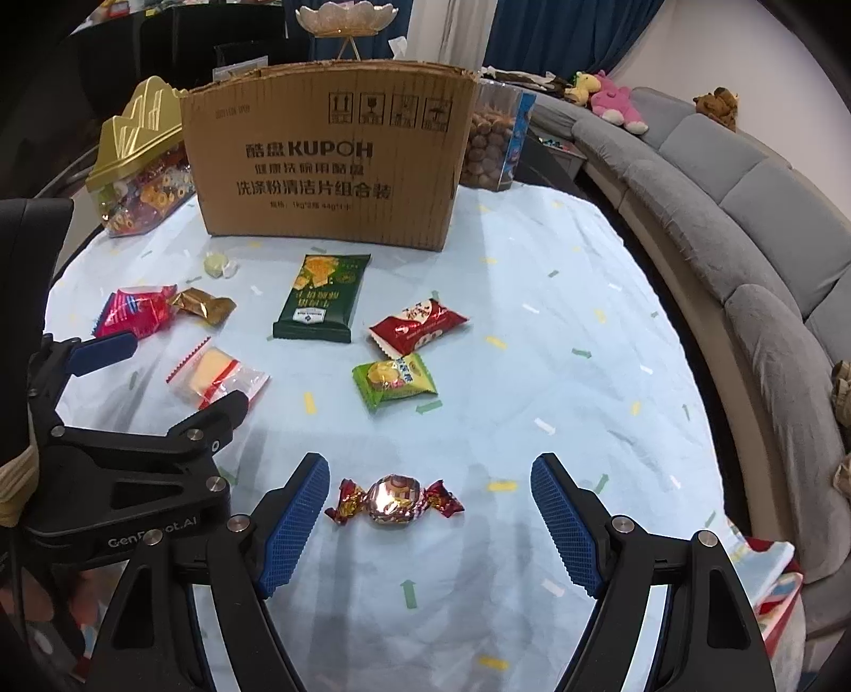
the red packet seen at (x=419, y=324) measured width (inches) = 1.0
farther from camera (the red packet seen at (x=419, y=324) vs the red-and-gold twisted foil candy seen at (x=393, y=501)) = red packet
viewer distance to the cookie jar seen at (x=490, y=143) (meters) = 0.308
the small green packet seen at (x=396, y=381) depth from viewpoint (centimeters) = 17.1
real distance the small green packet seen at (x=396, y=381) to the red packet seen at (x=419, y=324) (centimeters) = 3.9
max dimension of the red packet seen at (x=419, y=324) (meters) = 0.049
